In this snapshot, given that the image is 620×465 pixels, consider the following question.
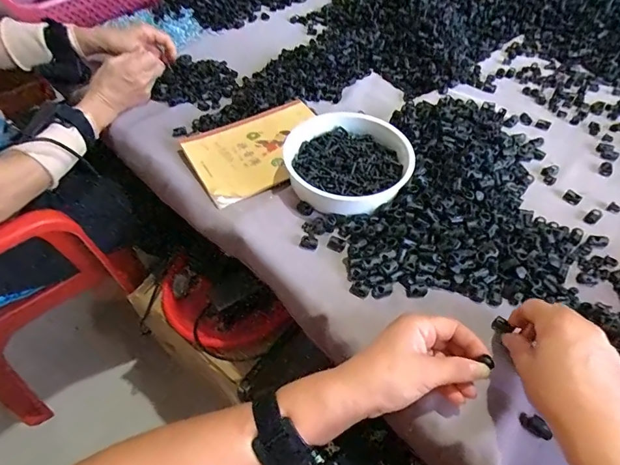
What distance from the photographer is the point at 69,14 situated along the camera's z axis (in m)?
0.686

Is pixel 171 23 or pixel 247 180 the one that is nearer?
pixel 247 180

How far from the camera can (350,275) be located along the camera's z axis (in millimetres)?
438

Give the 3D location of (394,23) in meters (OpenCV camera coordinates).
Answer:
(0.160, -0.395, 0.747)

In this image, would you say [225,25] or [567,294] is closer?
[567,294]

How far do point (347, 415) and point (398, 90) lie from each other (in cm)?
55.4

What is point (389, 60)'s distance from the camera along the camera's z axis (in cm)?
71.6

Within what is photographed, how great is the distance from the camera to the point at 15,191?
1.690 feet

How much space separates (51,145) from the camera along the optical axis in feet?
1.752

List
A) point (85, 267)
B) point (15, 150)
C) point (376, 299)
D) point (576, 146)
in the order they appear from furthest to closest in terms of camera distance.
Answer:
point (85, 267), point (576, 146), point (15, 150), point (376, 299)

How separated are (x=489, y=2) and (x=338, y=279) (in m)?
0.702

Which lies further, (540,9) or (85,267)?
(540,9)

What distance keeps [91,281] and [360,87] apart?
58.0 cm

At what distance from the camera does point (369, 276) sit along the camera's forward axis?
43.1 centimetres

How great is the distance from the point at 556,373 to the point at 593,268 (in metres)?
0.220

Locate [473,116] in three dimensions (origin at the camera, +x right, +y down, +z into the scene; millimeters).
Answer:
(234, -165, 566)

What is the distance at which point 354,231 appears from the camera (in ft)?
1.541

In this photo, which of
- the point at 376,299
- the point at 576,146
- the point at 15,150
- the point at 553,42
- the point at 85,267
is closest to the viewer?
the point at 376,299

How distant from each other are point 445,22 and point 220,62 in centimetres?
41.9

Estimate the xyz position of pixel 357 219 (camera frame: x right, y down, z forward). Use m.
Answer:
(0.057, -0.016, 0.477)

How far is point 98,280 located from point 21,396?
0.370 meters

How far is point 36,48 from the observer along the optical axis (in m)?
0.616

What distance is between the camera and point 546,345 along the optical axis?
0.313m
